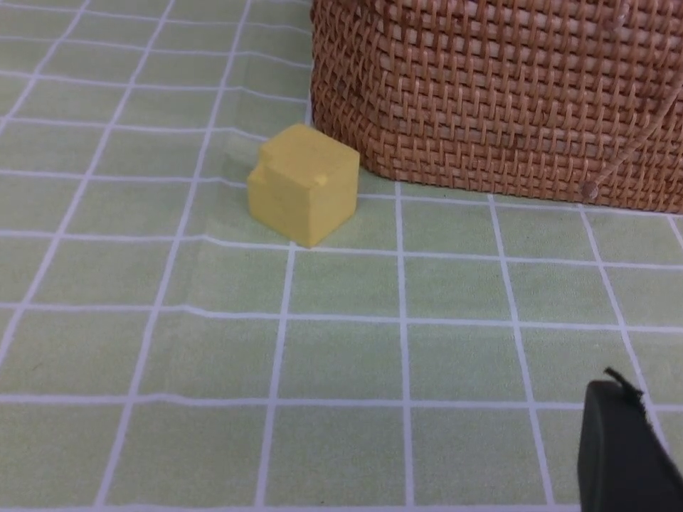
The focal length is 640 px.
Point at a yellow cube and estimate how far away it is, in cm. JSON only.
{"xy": [301, 183], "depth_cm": 26.2}
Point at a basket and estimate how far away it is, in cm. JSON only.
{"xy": [623, 104], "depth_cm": 29.3}
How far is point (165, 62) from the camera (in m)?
0.37
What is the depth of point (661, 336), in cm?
28.0
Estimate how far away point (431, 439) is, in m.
0.23
